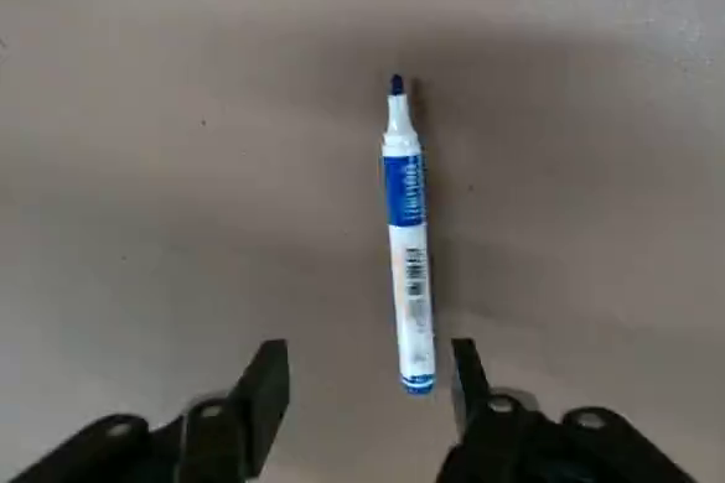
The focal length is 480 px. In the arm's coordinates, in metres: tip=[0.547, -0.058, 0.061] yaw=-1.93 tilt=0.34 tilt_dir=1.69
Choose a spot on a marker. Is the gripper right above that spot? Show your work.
Marker: pixel (405, 237)
Where the gripper would land: (410, 292)
Offset right in the picture ≈ -0.002 m
Offset up in the picture ≈ 0.024 m
Picture right, in the arm's axes = (cos(yaw), sin(yaw)) = (cos(-1.93), sin(-1.93)) = (-0.352, -0.936)
Picture up, in the arm's axes = (-sin(yaw), cos(yaw)) = (0.936, -0.352)
Move = offset right × picture right + offset up × picture up = -0.002 × (-0.352, -0.936) + 0.024 × (0.936, -0.352) = (0.023, -0.007) m
Target = tip + move = (0.547, -0.058) + (0.023, -0.007) = (0.570, -0.065) m
Distance to move = √(0.023² + (-0.007)²) = 0.024 m
Lined up (within 0.02 m)? 0.024 ≥ 0.02, so no
